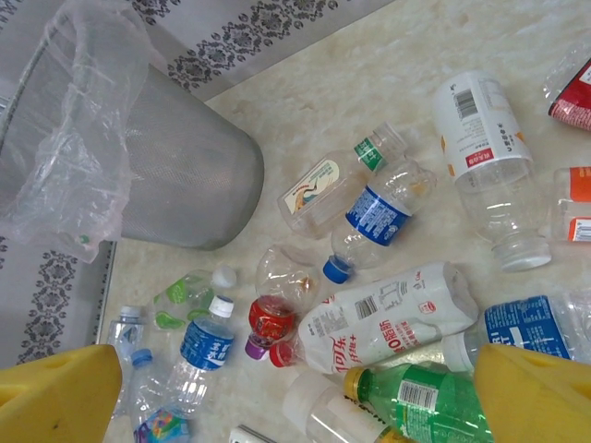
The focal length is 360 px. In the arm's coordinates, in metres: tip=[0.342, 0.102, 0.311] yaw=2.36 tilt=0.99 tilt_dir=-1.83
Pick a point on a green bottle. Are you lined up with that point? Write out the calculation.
Green bottle: at (431, 403)
Spot straight below the gripper: (503, 360)
Gap right in the image: about -0.048 m
Gap up in the image: about -0.032 m
Image right, in the arm's axes = (cos(yaw), sin(yaw)) = (cos(2.36), sin(2.36)) = (-0.710, 0.704)
Image up, in the arm's axes = (-sin(yaw), cos(yaw)) = (-0.704, -0.710)
Move = gap right * image right + gap up * image up = -0.048 * (-0.710, 0.704) + (-0.032) * (-0.704, -0.710) = (0.057, -0.011) m
Goal = tip + move = (0.342, 0.102) + (0.057, -0.011) = (0.399, 0.091) m
Length of the move = sqrt(0.057^2 + (-0.011)^2) = 0.058 m
Lined up (within 0.02 m)? 0.058 >= 0.02, so no
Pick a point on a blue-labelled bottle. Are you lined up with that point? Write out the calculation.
Blue-labelled bottle: at (397, 193)
Spot straight below the gripper: (503, 360)
Gap right in the image: about -0.057 m
Gap up in the image: about 0.156 m
Image right, in the arm's axes = (cos(yaw), sin(yaw)) = (cos(2.36), sin(2.36)) = (-0.710, 0.704)
Image up, in the arm's axes = (-sin(yaw), cos(yaw)) = (-0.704, -0.710)
Move = gap right * image right + gap up * image up = -0.057 * (-0.710, 0.704) + 0.156 * (-0.704, -0.710) = (-0.069, -0.151) m
Goal = tip + move = (0.342, 0.102) + (-0.069, -0.151) = (0.273, -0.049) m
Length of the move = sqrt((-0.069)^2 + (-0.151)^2) = 0.166 m
Lined up (within 0.02 m)? 0.166 >= 0.02, so no
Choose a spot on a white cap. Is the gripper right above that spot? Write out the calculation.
White cap: at (224, 277)
Spot straight below the gripper: (503, 360)
Gap right in the image: about -0.318 m
Gap up in the image: about 0.112 m
Image right, in the arm's axes = (cos(yaw), sin(yaw)) = (cos(2.36), sin(2.36)) = (-0.710, 0.704)
Image up, in the arm's axes = (-sin(yaw), cos(yaw)) = (-0.704, -0.710)
Move = gap right * image right + gap up * image up = -0.318 * (-0.710, 0.704) + 0.112 * (-0.704, -0.710) = (0.147, -0.303) m
Goal = tip + move = (0.342, 0.102) + (0.147, -0.303) = (0.489, -0.201) m
Length of the move = sqrt(0.147^2 + (-0.303)^2) = 0.337 m
Lined up (within 0.02 m)? 0.337 >= 0.02, so no
